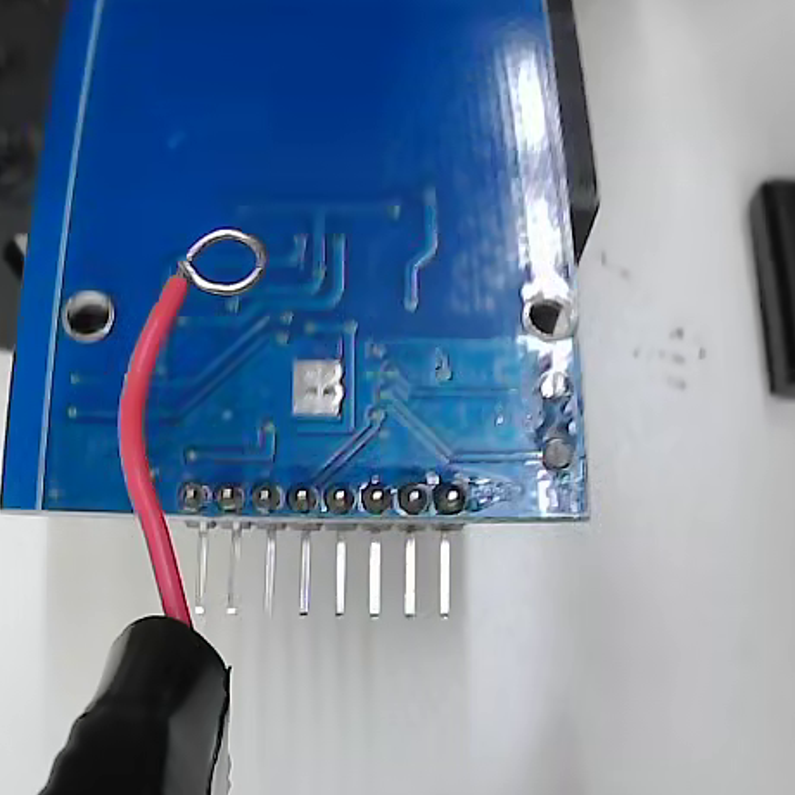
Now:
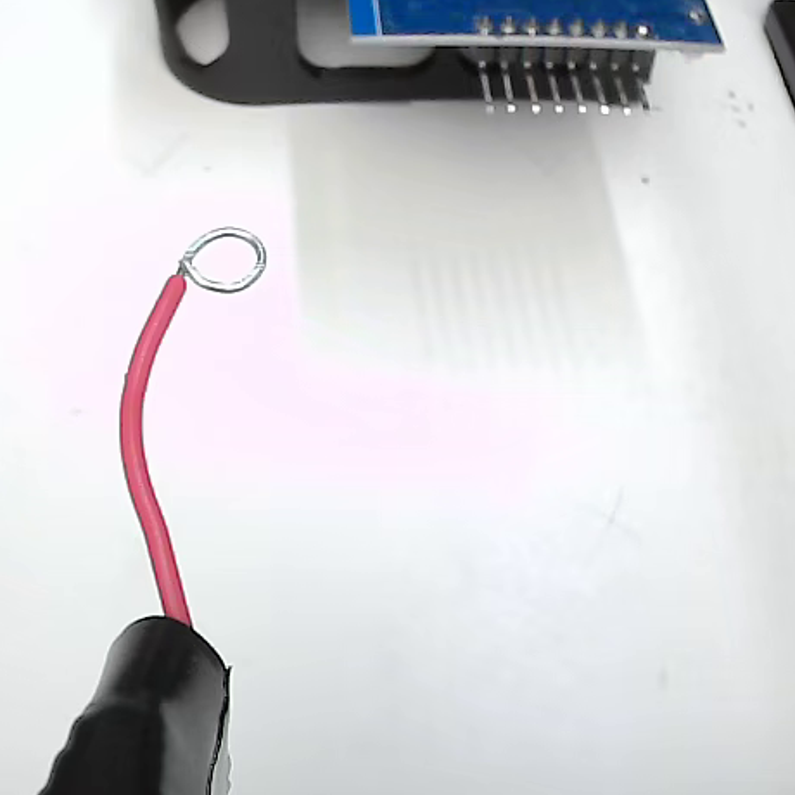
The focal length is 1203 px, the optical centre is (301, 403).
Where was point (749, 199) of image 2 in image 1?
[667, 527]
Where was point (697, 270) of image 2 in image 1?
[566, 650]
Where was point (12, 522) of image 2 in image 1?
out of view
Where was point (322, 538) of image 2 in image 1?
out of view
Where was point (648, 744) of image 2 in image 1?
out of view
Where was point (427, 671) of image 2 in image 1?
out of view
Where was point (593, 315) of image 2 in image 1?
[408, 721]
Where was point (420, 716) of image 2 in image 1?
out of view
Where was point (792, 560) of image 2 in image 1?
out of view
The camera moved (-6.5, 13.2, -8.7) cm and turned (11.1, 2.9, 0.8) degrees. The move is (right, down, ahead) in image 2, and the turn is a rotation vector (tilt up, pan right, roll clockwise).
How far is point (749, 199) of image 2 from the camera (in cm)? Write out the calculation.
Match in image 1: (667, 527)
Lens distortion: too large to triangulate
Depth ≈ 32.3 cm
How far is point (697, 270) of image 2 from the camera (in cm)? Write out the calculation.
Match in image 1: (566, 650)
Lens distortion: too large to triangulate
Depth ≈ 31.1 cm
